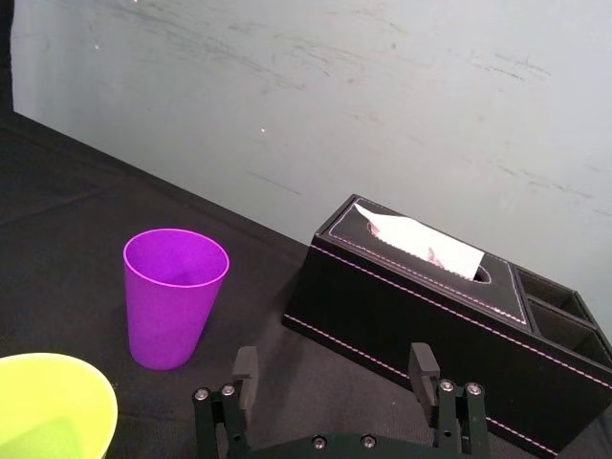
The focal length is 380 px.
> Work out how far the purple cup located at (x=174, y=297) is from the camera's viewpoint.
21.4 cm.
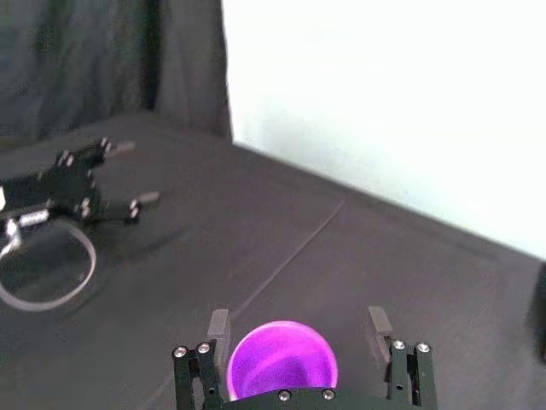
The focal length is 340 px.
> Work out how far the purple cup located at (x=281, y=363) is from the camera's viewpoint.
23.8 cm.
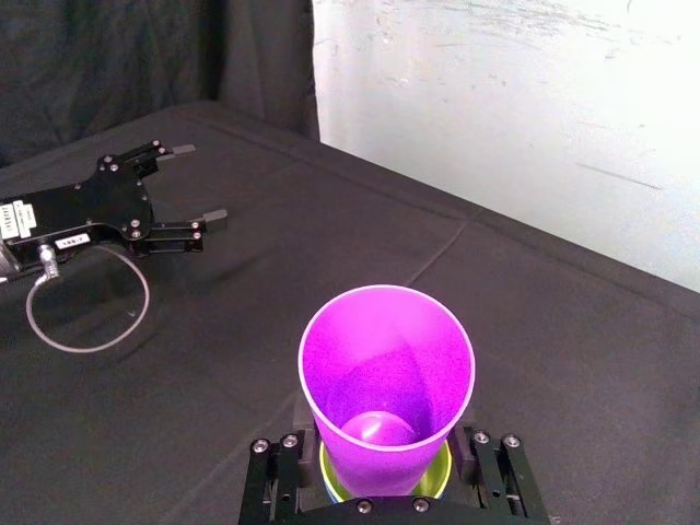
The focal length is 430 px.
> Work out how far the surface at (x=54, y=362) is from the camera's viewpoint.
36.8 cm.
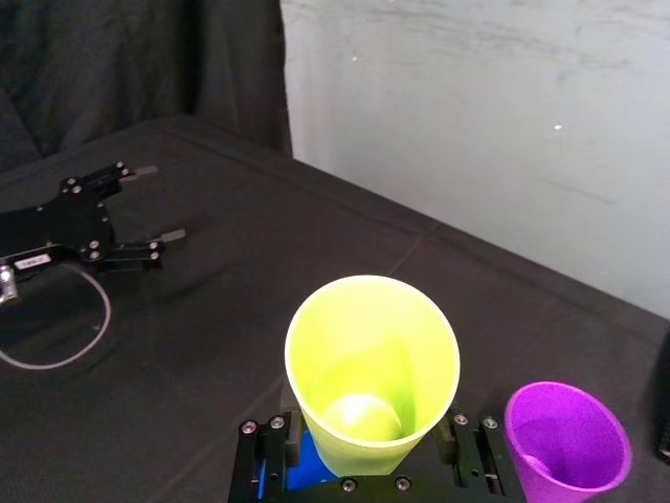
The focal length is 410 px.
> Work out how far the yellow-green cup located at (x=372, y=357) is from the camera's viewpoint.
17.9 cm.
